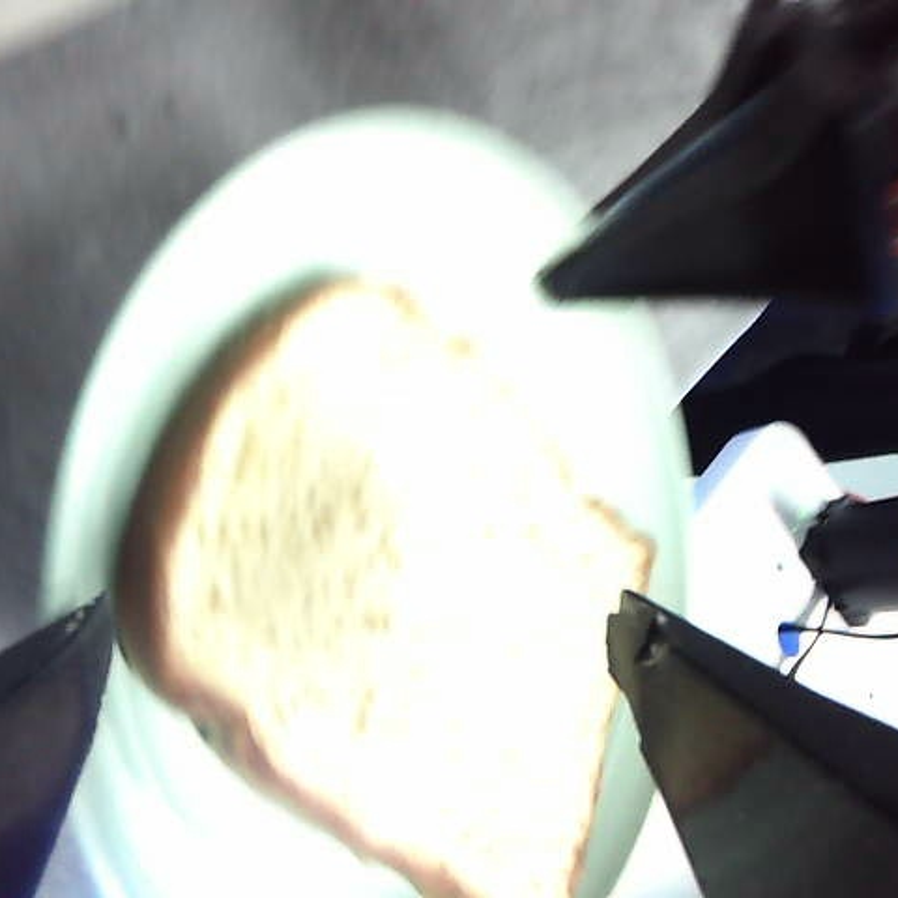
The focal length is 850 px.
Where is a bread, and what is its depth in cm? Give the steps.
Location: (373, 580)
Edge pixels: (277, 796), (532, 413)
Span in the image = √((532 − 277)² + (796 − 413)²) = 460 px
Physical span ≈ 10.7 cm
Distance from the camera = focal length × physical span / span in the image = 850 × 10.7 / 460 = 19.8 cm
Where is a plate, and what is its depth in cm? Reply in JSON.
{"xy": [421, 201], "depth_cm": 23.4}
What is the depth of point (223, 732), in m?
0.171
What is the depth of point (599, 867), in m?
0.257
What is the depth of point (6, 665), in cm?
10.5
